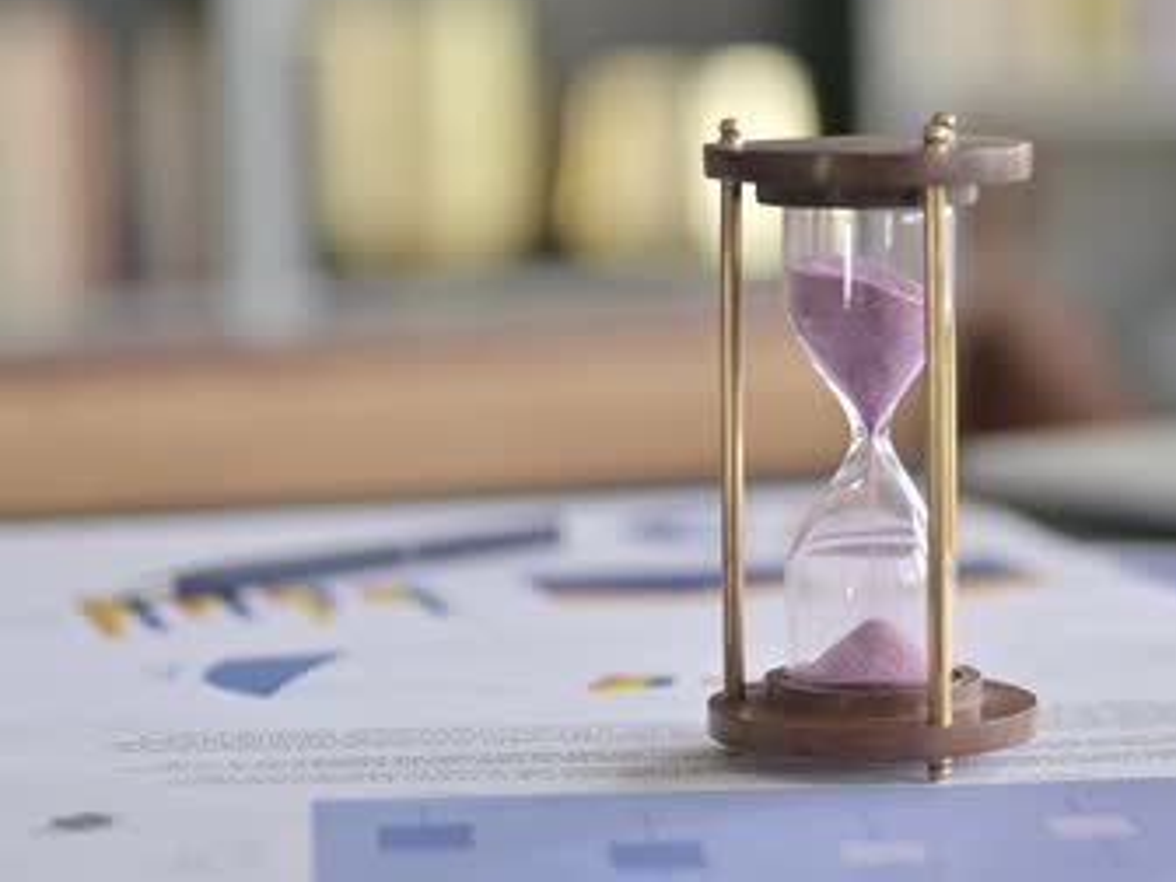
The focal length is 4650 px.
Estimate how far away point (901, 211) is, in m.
1.026
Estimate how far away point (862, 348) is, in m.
1.034
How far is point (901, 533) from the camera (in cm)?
104.9
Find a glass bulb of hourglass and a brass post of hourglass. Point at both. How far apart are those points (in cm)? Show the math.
Glass bulb of hourglass: pixel (869, 481), depth ≈ 105.2 cm
Brass post of hourglass: pixel (939, 428), depth ≈ 102.9 cm
Difference in the image plane ≈ 2.1 cm
Depth difference = 105.2 − 102.9 = 2.3 cm
Total distance = √(difference in the image plane² + depth difference²) = √(2.1² + 2.3²) = 3.1 cm
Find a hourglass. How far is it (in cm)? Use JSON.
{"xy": [866, 502], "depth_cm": 104.7}
